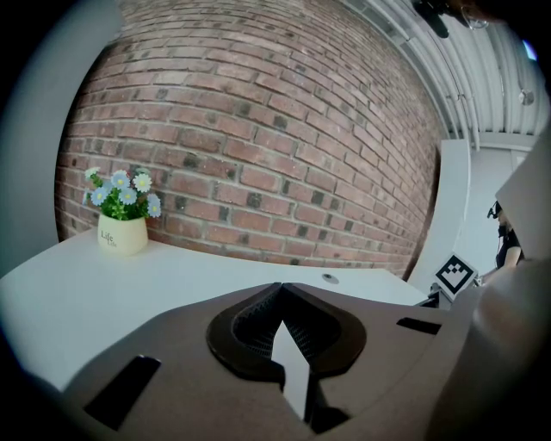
Depth comparison of the point at column 288, row 220 and the point at column 268, row 280: the farther is the point at column 288, row 220.
Comparing how far the point at column 351, row 239 and the point at column 232, row 189 are from the camera, the nearer is the point at column 232, row 189.
When the point at column 318, row 240 and the point at column 210, row 117 are compared by distance to the camera, the closer is the point at column 210, row 117.
Seen from the camera, the point at column 244, row 167 lies at a depth of 12.7 inches.
